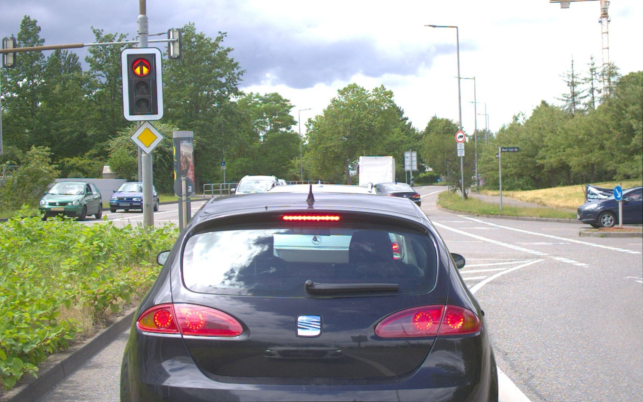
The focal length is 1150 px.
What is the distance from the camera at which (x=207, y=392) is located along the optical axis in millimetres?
4786

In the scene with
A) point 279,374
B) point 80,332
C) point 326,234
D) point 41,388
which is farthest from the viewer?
point 80,332

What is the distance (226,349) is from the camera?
479 centimetres

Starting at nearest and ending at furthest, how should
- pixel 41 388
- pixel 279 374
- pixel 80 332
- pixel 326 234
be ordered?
pixel 279 374, pixel 326 234, pixel 41 388, pixel 80 332

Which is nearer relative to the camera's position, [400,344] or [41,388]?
[400,344]

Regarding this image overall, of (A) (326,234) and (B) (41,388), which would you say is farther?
(B) (41,388)

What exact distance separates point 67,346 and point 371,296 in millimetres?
4755

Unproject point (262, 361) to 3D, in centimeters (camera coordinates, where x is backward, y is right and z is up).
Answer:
(-476, -24, -68)

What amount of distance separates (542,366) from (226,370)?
5337 mm

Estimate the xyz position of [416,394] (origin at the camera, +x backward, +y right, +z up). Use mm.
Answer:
(-4846, 410, -829)

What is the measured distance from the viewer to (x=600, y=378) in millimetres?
8998

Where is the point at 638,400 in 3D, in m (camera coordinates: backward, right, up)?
(-8.28, 2.30, -1.46)

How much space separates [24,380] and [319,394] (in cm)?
270

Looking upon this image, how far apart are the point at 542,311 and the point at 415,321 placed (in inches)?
362

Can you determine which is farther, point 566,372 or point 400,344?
point 566,372

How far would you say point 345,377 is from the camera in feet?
15.6

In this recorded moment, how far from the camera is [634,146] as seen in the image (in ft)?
155

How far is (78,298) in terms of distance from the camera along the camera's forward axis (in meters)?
11.1

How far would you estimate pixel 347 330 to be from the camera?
479cm

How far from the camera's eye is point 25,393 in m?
7.55

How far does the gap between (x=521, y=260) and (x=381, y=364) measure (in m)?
17.7

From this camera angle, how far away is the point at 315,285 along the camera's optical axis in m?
5.48

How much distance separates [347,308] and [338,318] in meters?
0.07
